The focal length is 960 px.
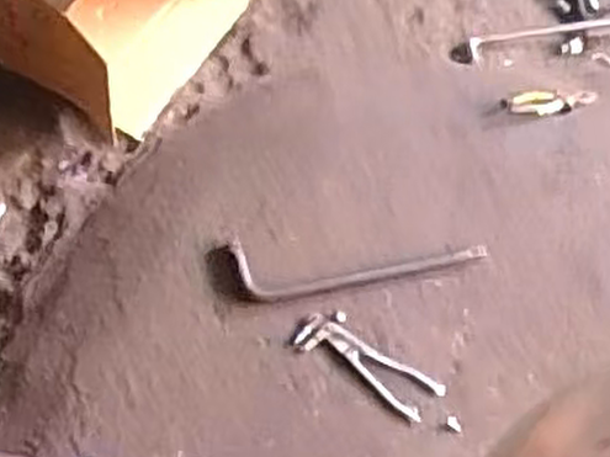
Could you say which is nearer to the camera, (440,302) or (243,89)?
(440,302)

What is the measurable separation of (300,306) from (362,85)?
0.515 m

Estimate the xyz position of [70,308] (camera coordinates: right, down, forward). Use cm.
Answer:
(-38.9, 13.3, 157.9)

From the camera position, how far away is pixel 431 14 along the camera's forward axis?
2083 mm

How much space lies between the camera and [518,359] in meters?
1.558

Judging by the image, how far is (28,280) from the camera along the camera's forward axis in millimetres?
1612

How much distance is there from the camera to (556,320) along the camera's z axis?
160.3 cm

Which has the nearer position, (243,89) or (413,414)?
(413,414)

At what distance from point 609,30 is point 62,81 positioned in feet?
3.770

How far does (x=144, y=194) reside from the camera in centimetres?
169.4

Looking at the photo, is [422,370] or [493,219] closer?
[422,370]

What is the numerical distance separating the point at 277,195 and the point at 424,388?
419 mm

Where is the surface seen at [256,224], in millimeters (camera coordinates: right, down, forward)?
(-82, -5, 1628)

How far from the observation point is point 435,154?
180.2 cm

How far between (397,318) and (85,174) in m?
0.618

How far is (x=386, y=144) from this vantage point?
1812 millimetres

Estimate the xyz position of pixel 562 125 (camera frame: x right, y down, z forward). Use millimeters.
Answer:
(497, -198, 1874)

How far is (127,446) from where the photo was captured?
1.423 m

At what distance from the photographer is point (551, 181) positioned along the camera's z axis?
1.787 metres

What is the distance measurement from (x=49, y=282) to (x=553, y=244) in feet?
2.905

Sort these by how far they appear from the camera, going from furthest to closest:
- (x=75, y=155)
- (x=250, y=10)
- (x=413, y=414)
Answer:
1. (x=250, y=10)
2. (x=75, y=155)
3. (x=413, y=414)

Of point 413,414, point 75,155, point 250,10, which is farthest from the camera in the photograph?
point 250,10

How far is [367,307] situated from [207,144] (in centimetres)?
46.1
